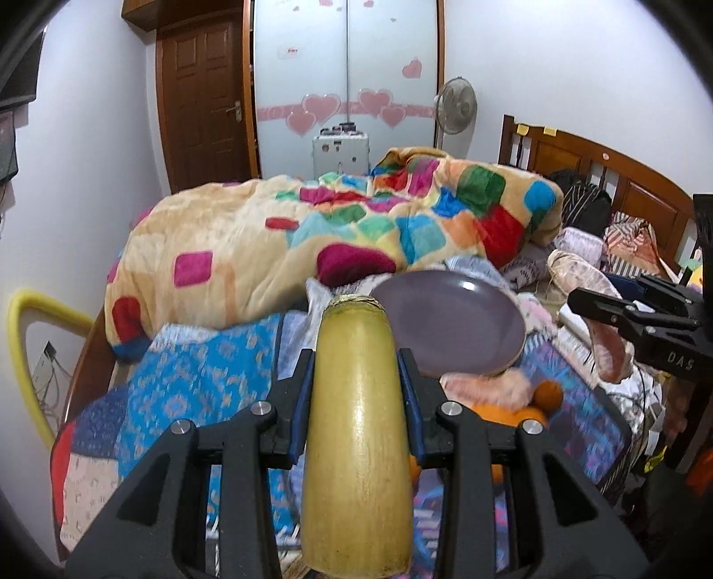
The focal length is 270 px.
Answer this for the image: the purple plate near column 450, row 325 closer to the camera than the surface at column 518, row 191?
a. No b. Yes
b.
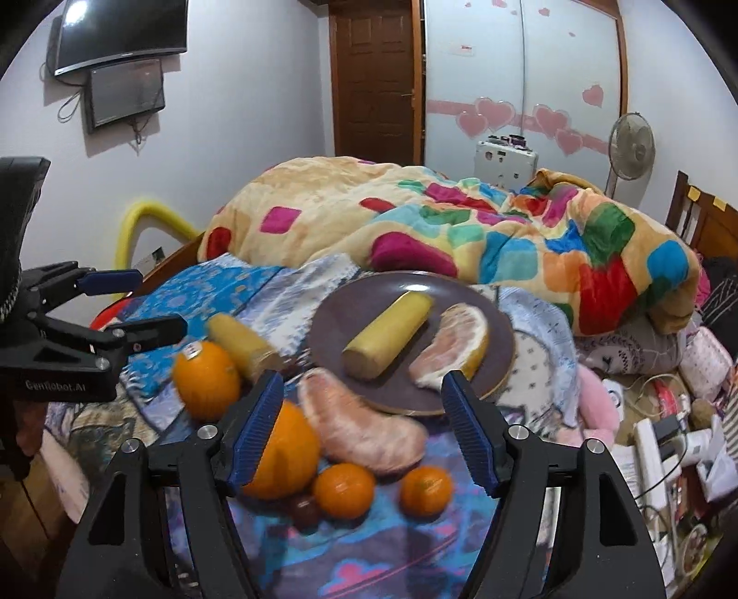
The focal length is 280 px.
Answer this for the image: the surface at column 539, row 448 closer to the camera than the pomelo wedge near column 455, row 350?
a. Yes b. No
a.
